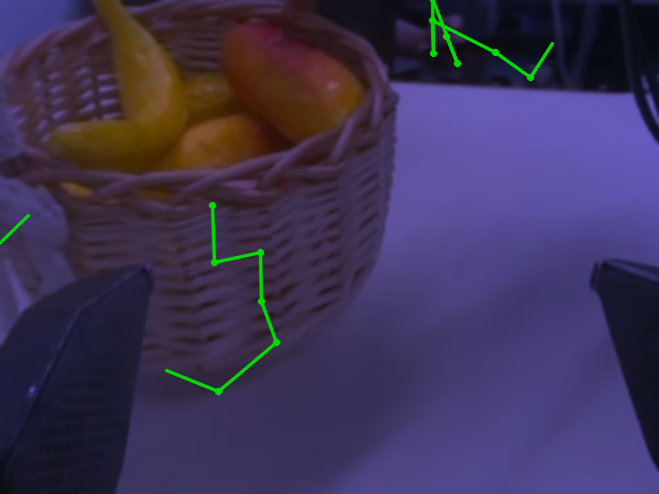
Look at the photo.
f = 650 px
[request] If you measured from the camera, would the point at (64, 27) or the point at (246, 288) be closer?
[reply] point at (246, 288)
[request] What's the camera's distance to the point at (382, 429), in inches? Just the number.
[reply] 12.5
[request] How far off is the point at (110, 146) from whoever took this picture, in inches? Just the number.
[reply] 11.8
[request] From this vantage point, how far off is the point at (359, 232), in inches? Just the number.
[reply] 11.7
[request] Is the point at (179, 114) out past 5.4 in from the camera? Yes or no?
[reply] yes
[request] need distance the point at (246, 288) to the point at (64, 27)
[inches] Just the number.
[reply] 8.2
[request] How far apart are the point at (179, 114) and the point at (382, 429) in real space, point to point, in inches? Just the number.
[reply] 7.4
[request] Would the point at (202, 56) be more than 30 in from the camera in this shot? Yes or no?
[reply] no
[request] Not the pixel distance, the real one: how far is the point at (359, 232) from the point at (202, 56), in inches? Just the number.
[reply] 6.6
